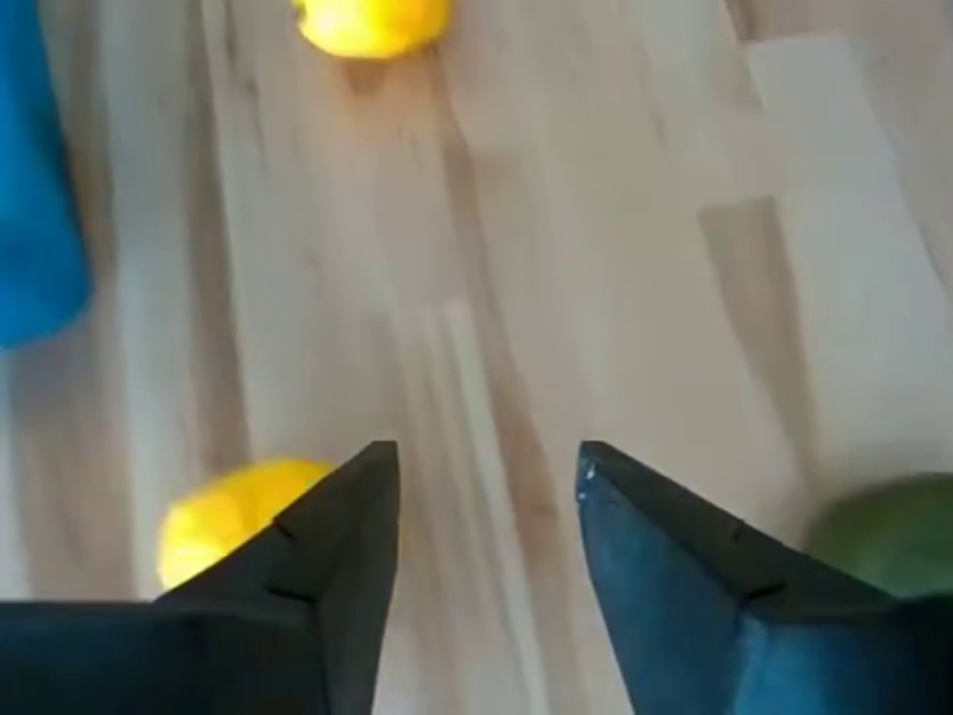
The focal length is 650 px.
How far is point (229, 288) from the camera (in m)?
0.245
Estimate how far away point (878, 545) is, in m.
0.184
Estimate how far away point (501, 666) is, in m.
0.212
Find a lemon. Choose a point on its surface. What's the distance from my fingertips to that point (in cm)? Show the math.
Where the fingertips would meet: at (496, 475), depth ≈ 11.0 cm
Lemon: at (239, 521), depth ≈ 18.1 cm
Forward = object depth - fingertip depth = 18.1 - 11.0 = 7.1 cm
Right of the fingertips ≈ -6.6 cm
Down from the fingertips ≈ 2.6 cm
Distance = sqrt(forward^2 + right^2 + down^2) = sqrt(7.1^2 + (-6.6)^2 + 2.6^2) = 10.0 cm
